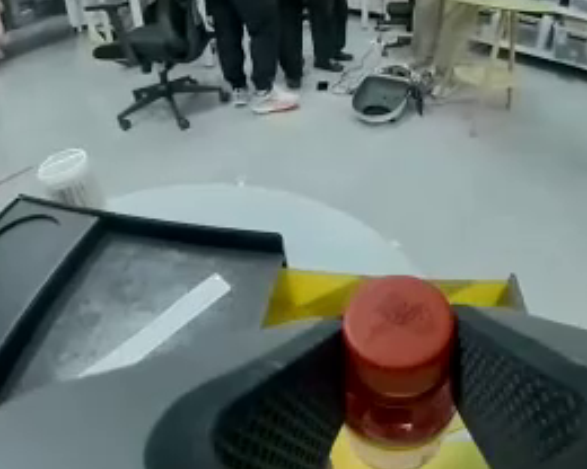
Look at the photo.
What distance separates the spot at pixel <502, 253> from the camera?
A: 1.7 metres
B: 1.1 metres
B
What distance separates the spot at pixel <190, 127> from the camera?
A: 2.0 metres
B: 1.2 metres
A
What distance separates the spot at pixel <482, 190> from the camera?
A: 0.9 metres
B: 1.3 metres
B
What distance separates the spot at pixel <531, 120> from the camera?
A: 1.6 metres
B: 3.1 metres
A
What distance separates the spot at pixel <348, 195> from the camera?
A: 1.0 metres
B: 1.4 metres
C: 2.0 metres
B
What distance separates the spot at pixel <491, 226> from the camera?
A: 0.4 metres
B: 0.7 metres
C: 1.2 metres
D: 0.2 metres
C
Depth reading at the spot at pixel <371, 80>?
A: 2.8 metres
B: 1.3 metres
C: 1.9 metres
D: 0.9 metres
C
